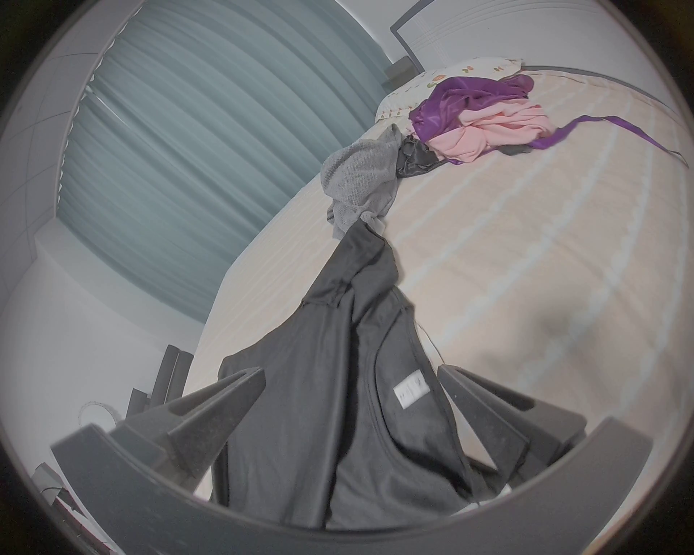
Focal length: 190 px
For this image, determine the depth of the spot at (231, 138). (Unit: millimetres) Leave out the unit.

1016

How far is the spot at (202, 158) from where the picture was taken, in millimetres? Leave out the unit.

1037

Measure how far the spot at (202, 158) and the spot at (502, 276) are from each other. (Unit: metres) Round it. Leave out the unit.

1.76

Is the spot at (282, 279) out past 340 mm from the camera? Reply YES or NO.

YES

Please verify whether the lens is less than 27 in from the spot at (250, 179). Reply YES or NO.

NO

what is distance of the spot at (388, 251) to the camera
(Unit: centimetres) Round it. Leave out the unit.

24

